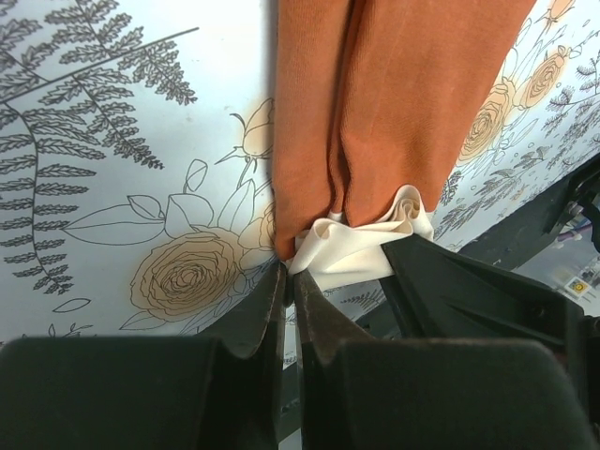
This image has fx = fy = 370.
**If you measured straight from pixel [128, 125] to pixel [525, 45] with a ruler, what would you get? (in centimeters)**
16.0 centimeters

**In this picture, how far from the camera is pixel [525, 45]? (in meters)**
0.152 meters

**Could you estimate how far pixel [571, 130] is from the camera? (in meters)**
0.237 meters

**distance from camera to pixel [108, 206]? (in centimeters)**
9.4 centimeters

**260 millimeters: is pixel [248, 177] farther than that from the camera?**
no

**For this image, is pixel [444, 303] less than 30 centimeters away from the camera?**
yes

